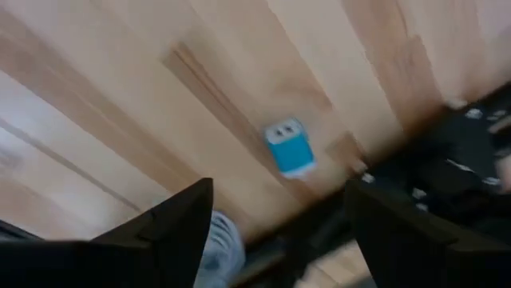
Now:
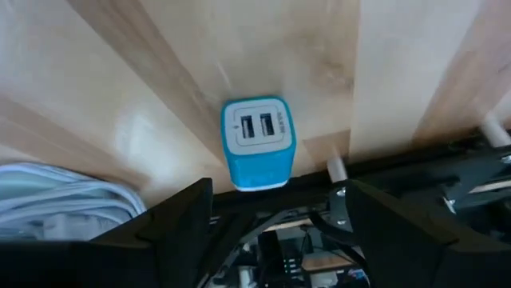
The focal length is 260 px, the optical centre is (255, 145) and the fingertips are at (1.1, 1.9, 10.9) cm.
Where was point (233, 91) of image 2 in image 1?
[267, 121]
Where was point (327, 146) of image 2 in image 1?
[344, 152]
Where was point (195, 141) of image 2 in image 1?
[258, 164]
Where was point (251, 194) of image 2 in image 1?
[307, 210]
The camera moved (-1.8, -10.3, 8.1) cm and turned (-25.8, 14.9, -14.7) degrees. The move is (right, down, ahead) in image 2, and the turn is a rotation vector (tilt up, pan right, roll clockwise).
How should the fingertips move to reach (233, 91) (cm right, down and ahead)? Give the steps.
In image 1: (267, 121)
Lens distortion: small
With the camera's turn undone = (267, 121) rotated by (25.8, -14.9, 14.7) degrees = (219, -18)
Shift in y = -18 - 91 = -109 px
Pixels from centre = -18 - 145 = -163 px
Depth = (focal length × move down - pixels from centre × move ahead) / shift = (260 × (-10.3) - (-163) × 8.1) / (-109) = (-2678 - (-1320.3)) / (-109) = -1357.7 / (-109) = 12.5 cm
Right of the camera = (x - centre x) × depth / focal length = (233 - 255) × 12.5 / 260 = -1.1 cm
Down from the camera = (y - centre y) × depth / focal length = (91 - 145) × 12.5 / 260 = -2.6 cm
Offset = (right, down, depth) - fingertips = (-1.1, -2.6, 12.5) - (1.1, 1.9, 10.9) = (-2.2, -4.5, 1.6) cm
Would closing now pinch that exact spot? no
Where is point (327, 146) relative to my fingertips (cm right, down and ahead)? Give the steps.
In image 1: (344, 152)
Lens distortion: small
With the camera's turn undone = (344, 152) rotated by (25.8, -14.9, 14.7) degrees = (287, 47)
Shift in y = 47 - 146 = -99 px
Pixels from centre = 47 - 145 = -98 px
Depth = (focal length × move down - pixels from centre × move ahead) / shift = (260 × (-10.3) - (-98) × 8.1) / (-99) = (-2678 - (-793.8)) / (-99) = -1884.2 / (-99) = 19.0 cm
Right of the camera = (x - centre x) × depth / focal length = (327 - 255) × 19.0 / 260 = 5.3 cm
Down from the camera = (y - centre y) × depth / focal length = (146 - 145) × 19.0 / 260 = 0.1 cm
Offset = (right, down, depth) - fingertips = (5.3, 0.1, 19.0) - (1.1, 1.9, 10.9) = (4.2, -1.8, 8.1) cm
Would closing now pinch that exact spot? no
